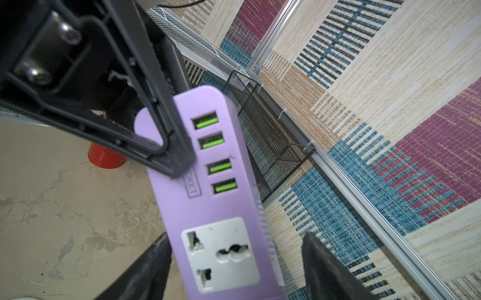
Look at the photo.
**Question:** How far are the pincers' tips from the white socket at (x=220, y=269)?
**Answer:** about 1.6 centimetres

